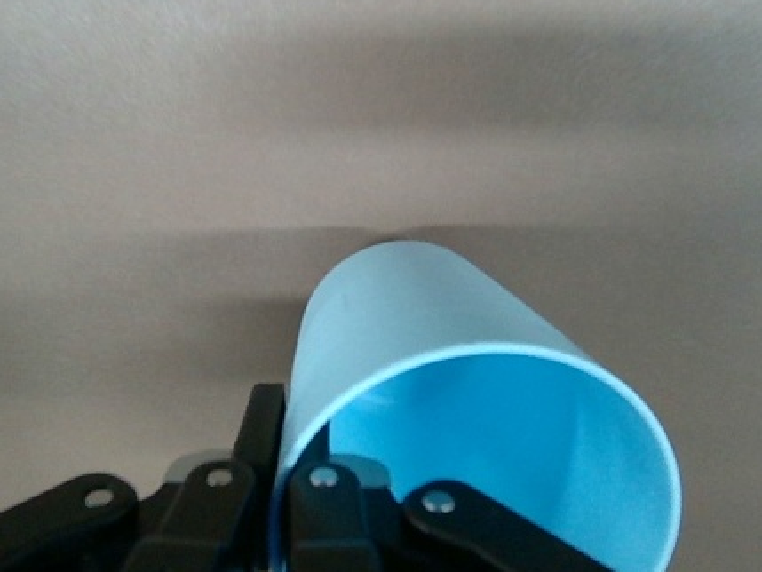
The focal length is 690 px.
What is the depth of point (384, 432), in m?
0.200
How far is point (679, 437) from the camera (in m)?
0.228
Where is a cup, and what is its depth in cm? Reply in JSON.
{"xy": [439, 379], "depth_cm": 21.1}
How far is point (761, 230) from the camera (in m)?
0.210
